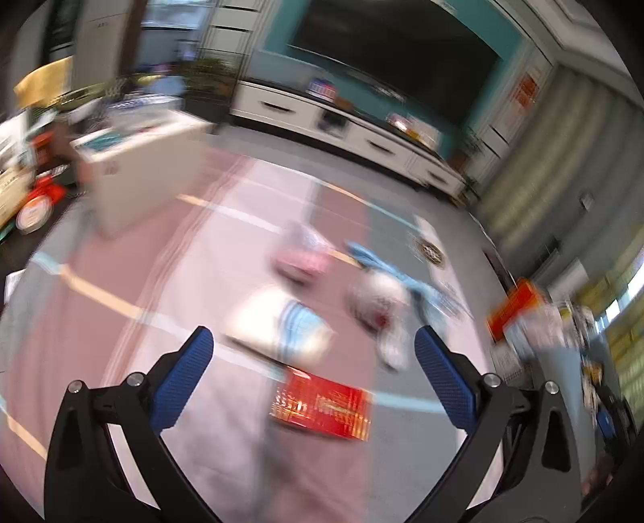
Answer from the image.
What is the distance between the camera and point x=395, y=360? A rough figure will do. Answer: 0.29 m
Find the distance between point x=244, y=150 and the camera. A rough figure will do. Answer: 1.39 m
I need the depth offset of point x=414, y=297 relative to point x=166, y=120, please. A rough figure will do. Answer: 0.13 m
What is the true 3D distance from point x=244, y=150 to point x=208, y=210? A rough figure will do. Answer: 1.23 m
Along the viewing direction, how far away is point x=208, y=210? A rough figure will do. Answer: 0.35 m
In the actual world, point x=395, y=360 is how far from point x=166, y=120? A rough figure will do. Answer: 0.45 m
